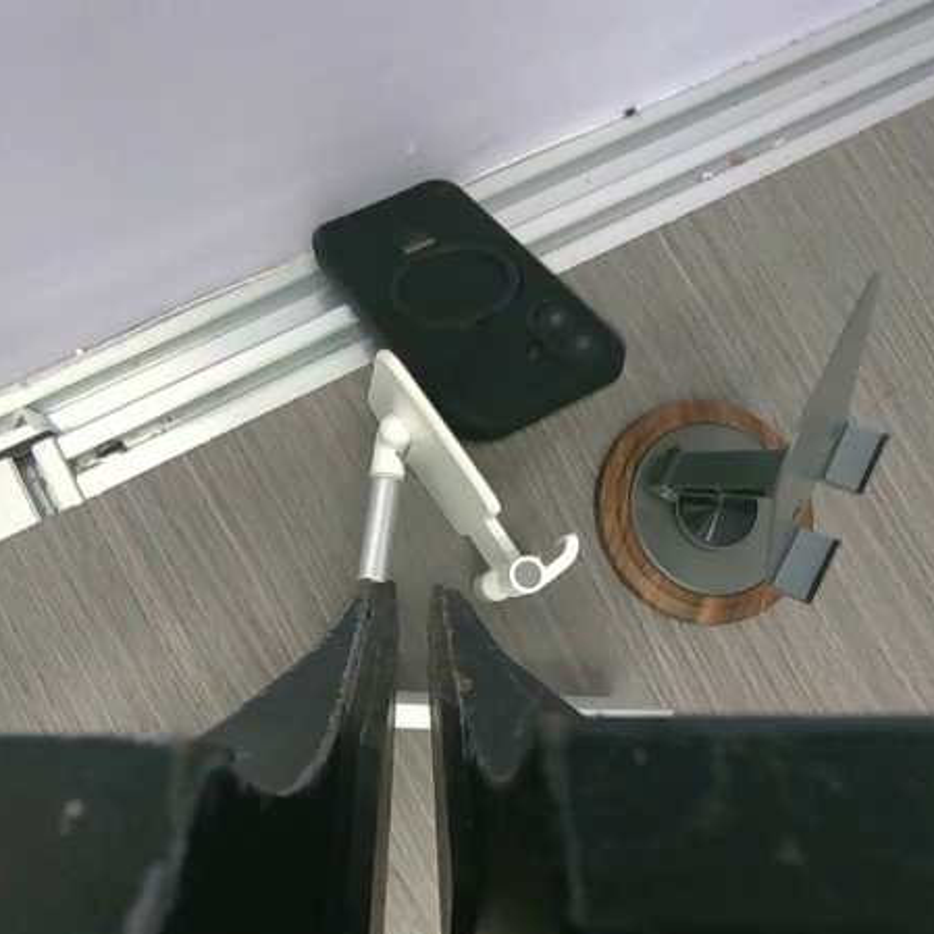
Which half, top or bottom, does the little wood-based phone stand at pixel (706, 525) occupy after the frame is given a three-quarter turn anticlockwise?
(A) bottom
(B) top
A
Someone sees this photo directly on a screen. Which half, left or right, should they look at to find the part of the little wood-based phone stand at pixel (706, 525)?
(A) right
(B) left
A
